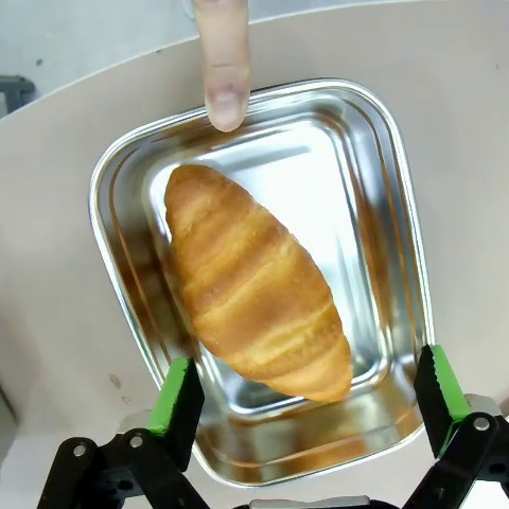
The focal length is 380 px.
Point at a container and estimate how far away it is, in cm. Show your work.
Location: (398, 212)
Edges: (131, 329), (421, 243)
Size in the image = √((421 − 131)² + (329 − 243)²) = 302 px
Actual size ≈ 13.0 cm
Distance = focal length × actual size ÷ size in the image = 380 × 13.0 ÷ 302 = 16.4 cm
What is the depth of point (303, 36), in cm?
17.7
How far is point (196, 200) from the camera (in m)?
0.165
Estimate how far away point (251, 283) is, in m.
0.164
